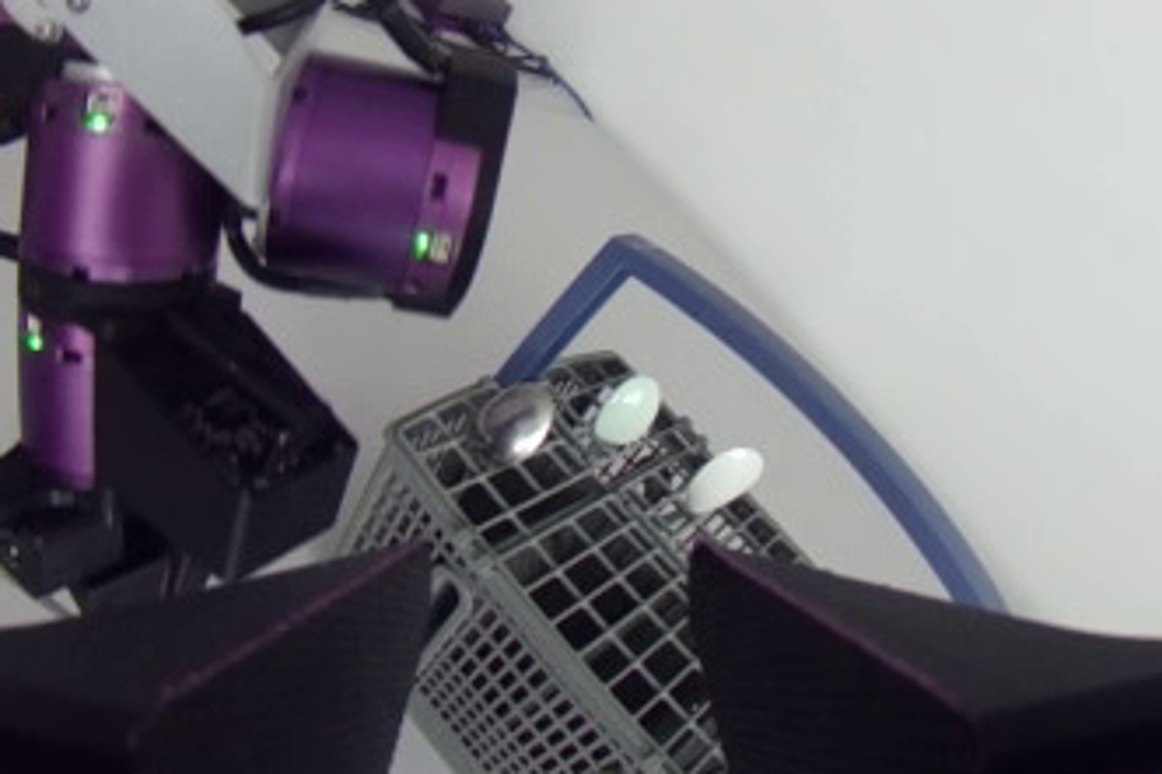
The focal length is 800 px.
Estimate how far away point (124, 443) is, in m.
0.166
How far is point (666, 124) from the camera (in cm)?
91.6
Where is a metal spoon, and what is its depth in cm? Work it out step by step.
Position in the image: (519, 411)
Edge pixels: (487, 452), (549, 390)
Apparent span = √((549 − 487)² + (452 − 390)²) = 88 px
Physical span ≈ 3.2 cm
Distance from the camera = focal length × physical span / apparent span = 800 × 3.2 / 88 = 29.1 cm
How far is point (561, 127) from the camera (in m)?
0.915
